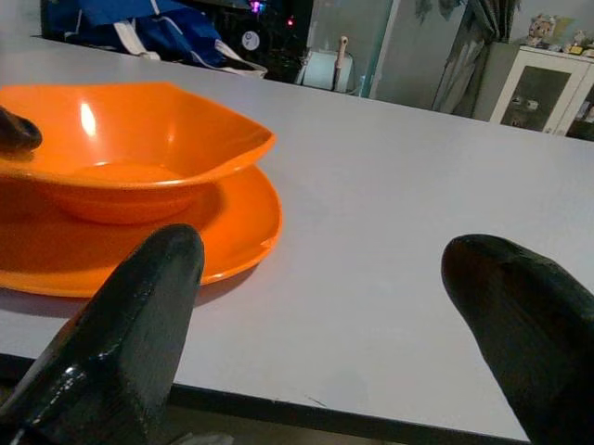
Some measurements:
**Where along the depth axis is pixel [256, 220], counting from the camera? No need to be exact.**
approx. 25 cm

**Give me the range from the camera to pixel [329, 345]. No need to be exact.**
approx. 18 cm

**So how far is pixel [384, 398] from pixel [508, 302]? No need to be exact.**
approx. 11 cm

**depth check: pixel [256, 70] beyond pixel [6, 154]?**
yes

**What's the distance to pixel [389, 429] from the camera position? No need to be exact.**
approx. 15 cm

**Check which of pixel [508, 302] and pixel [384, 398] is farther from the camera.**
pixel [384, 398]

**Distance, pixel [6, 154] to pixel [256, 70]? No need to be exact.**
approx. 67 cm

